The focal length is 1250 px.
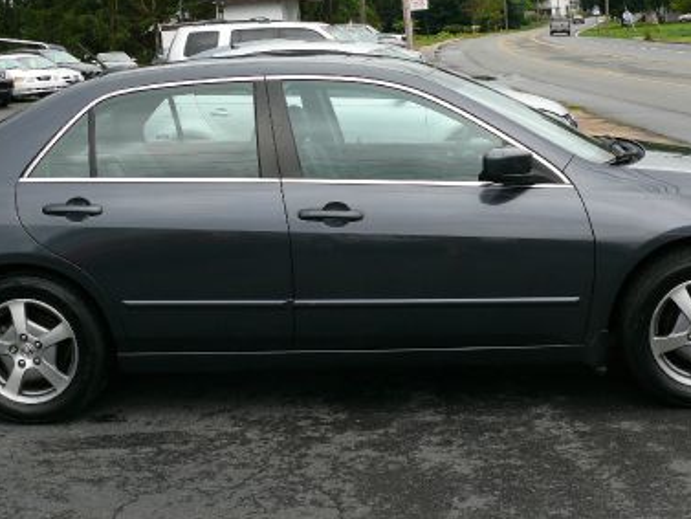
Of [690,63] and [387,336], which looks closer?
[387,336]

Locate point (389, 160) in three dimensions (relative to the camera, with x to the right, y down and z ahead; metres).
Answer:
(0.18, -0.41, 5.19)

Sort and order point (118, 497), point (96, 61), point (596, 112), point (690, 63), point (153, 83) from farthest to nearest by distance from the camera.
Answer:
point (96, 61) > point (690, 63) > point (596, 112) > point (153, 83) > point (118, 497)

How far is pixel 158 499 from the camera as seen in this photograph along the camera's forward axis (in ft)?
14.7

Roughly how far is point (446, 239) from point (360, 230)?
1.14 ft

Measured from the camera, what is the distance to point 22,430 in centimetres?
533

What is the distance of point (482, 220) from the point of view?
5.02 metres

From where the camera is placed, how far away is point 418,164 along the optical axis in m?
5.17

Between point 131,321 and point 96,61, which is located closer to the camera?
point 131,321

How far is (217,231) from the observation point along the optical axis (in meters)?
5.10

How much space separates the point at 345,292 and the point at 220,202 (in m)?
0.63

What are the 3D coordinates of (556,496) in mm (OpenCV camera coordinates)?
(723, 810, 4313)

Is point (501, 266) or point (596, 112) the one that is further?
point (596, 112)

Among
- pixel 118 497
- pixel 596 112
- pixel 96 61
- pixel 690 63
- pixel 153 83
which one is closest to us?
pixel 118 497

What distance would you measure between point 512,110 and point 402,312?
107 centimetres

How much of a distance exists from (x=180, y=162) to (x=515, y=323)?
1.55 meters

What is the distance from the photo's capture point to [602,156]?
212 inches

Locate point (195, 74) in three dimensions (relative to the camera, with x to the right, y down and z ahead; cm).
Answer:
(-65, -80, 539)

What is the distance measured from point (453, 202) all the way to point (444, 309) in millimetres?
431

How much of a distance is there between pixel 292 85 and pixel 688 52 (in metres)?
53.6

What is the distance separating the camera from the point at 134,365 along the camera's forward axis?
529 cm

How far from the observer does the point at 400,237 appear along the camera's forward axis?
5016mm

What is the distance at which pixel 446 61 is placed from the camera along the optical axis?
59977 mm
